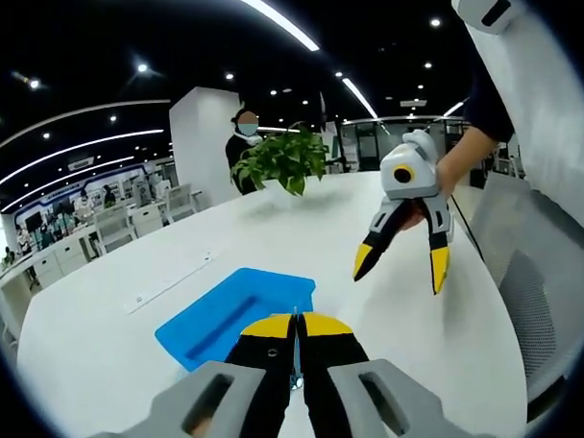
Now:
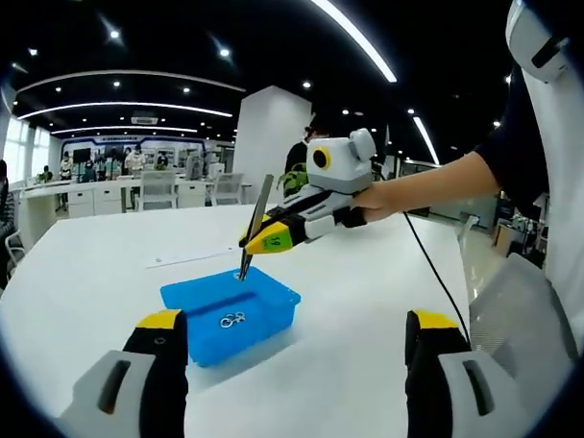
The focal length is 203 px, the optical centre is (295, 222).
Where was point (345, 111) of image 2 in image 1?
[273, 92]
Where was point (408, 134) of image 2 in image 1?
[341, 97]
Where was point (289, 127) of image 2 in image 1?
[221, 123]
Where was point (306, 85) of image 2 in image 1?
[229, 76]
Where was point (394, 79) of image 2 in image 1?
[316, 47]
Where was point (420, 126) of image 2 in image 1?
[350, 86]
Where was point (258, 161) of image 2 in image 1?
[201, 166]
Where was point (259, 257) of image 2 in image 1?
[239, 256]
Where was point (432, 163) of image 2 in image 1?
[370, 118]
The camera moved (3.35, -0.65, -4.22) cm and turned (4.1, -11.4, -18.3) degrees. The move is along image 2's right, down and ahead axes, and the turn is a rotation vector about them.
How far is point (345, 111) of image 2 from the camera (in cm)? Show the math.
Same point in image 1: (273, 92)
Lens distortion: too large to triangulate
Depth ≈ 404.8 cm
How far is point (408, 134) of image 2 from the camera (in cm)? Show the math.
Same point in image 1: (341, 97)
Lens distortion: too large to triangulate
Depth ≈ 428.7 cm
